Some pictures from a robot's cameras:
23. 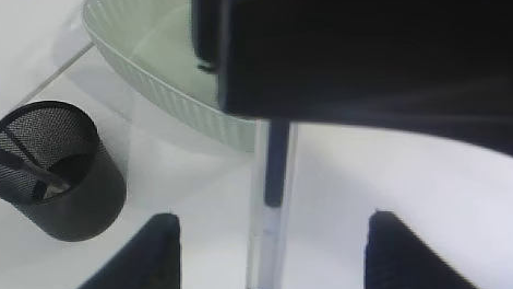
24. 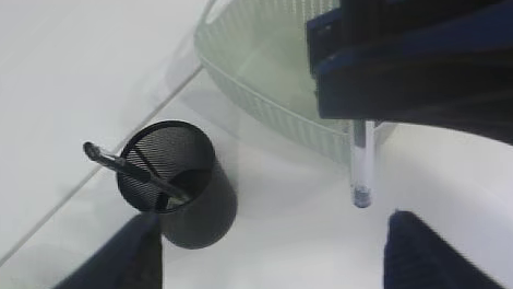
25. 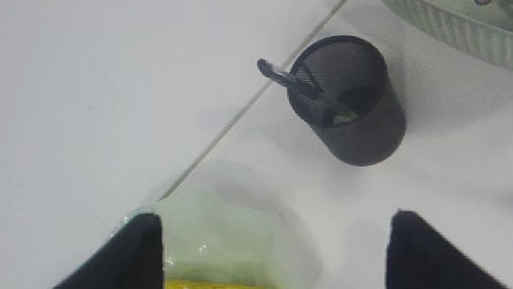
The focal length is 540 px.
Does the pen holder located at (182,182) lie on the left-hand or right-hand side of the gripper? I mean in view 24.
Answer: left
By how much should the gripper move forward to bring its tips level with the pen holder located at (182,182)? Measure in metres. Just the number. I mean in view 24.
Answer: 0.366
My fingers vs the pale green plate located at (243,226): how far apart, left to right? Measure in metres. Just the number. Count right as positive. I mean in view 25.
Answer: -0.023
